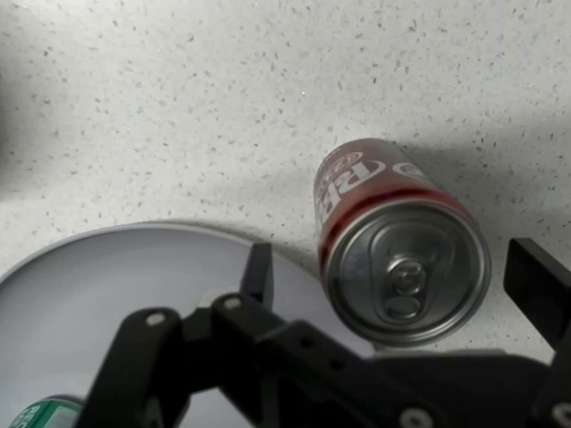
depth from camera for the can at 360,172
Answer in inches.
Roughly 7 in.
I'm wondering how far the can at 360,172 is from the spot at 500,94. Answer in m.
0.11 m or so.
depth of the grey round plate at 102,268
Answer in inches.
It's about 10 in away.
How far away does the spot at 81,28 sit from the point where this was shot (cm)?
The spot at 81,28 sits about 22 cm away.
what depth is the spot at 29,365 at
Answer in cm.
28 cm from the camera.
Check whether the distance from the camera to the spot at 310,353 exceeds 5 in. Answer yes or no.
No
